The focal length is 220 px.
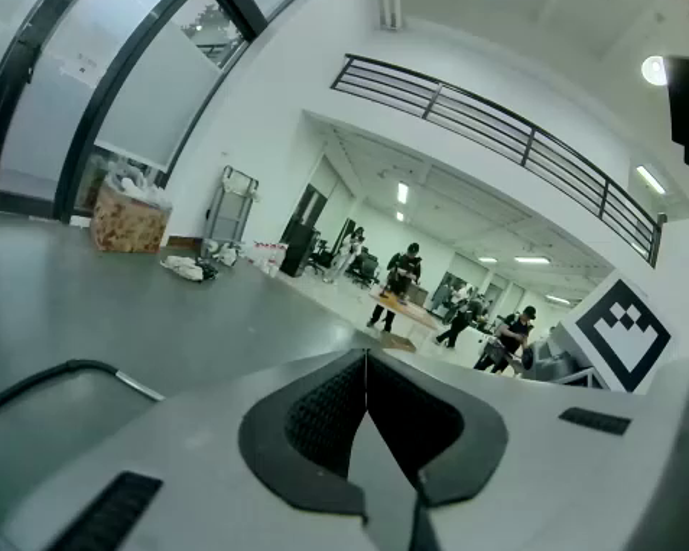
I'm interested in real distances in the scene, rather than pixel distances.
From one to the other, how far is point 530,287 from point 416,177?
4910mm

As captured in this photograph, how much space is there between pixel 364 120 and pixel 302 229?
2.37 metres

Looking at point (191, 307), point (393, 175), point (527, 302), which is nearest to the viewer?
point (191, 307)

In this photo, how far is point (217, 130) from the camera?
1.78 meters

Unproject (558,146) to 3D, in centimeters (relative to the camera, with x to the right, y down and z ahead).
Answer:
(298.0, -170.5, 190.6)

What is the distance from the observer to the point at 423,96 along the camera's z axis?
2277 mm

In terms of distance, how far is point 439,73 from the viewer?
7.065 ft

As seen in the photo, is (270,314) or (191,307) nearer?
(191,307)

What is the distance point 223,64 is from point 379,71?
213.5cm

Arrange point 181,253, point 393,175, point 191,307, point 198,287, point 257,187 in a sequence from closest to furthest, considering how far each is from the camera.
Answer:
1. point 191,307
2. point 198,287
3. point 181,253
4. point 257,187
5. point 393,175

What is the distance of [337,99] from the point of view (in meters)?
2.42

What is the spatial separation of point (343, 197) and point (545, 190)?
4761 mm

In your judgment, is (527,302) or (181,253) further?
(527,302)

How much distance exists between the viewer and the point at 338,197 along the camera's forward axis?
5678mm

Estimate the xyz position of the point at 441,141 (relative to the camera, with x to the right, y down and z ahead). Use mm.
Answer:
(1161, -1608, 2183)

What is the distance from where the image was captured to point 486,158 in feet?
6.83

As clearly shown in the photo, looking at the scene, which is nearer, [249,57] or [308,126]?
[249,57]

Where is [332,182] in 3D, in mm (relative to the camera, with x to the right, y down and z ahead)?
(-319, -2341, 5252)

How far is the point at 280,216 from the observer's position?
12.154ft

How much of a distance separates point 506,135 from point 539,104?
0.85 metres

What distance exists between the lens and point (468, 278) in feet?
18.47

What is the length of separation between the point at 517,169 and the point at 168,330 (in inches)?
143.18

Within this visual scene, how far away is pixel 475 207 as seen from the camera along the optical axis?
11.185 ft
